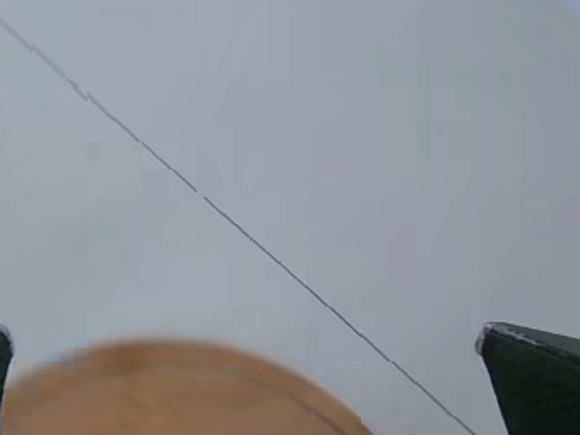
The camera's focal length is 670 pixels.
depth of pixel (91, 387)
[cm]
23.4 cm

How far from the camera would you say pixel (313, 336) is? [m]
0.310 m

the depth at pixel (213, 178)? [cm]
35.1 cm

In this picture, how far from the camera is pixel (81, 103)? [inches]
13.8 in

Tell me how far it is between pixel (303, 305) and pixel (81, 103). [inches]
6.2 in

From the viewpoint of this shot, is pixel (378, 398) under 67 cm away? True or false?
True

